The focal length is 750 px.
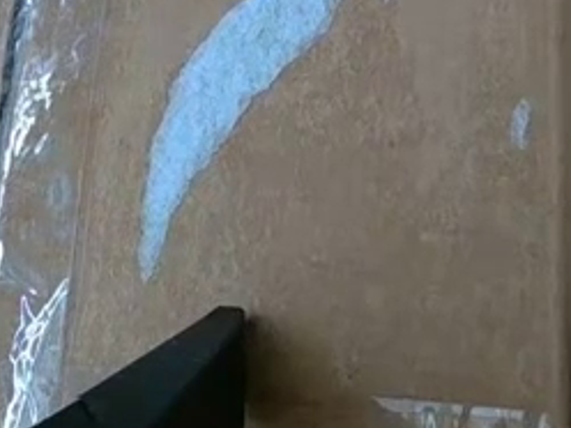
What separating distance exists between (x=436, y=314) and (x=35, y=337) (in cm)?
6.7

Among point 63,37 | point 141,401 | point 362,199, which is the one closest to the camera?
point 141,401

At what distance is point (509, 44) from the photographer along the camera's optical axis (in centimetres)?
9.5

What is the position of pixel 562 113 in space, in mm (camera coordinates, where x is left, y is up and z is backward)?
(-34, 12, -90)

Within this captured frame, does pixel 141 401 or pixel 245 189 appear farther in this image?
pixel 245 189

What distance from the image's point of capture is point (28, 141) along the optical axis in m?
0.134

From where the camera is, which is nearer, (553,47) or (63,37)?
(553,47)

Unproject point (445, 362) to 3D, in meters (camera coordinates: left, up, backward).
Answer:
(-0.020, -0.018, -0.091)

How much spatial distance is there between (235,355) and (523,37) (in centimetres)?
5.5

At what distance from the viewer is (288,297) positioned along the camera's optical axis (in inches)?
4.04

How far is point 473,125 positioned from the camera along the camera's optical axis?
9.4 cm

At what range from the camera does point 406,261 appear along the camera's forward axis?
0.313 ft

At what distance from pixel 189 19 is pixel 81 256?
4.2cm

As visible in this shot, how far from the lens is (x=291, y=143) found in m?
0.107

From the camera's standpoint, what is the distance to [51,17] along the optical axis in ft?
0.452

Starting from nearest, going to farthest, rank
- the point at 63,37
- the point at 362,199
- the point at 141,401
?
the point at 141,401 → the point at 362,199 → the point at 63,37

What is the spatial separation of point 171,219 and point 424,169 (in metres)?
0.041

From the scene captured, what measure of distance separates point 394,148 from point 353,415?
0.116ft

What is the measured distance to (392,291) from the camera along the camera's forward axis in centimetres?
9.6

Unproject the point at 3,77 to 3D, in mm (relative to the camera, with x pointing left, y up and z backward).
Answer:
(52, 25, -141)

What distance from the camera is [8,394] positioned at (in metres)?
0.124

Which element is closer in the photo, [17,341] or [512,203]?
[512,203]

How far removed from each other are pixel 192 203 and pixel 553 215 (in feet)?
0.174
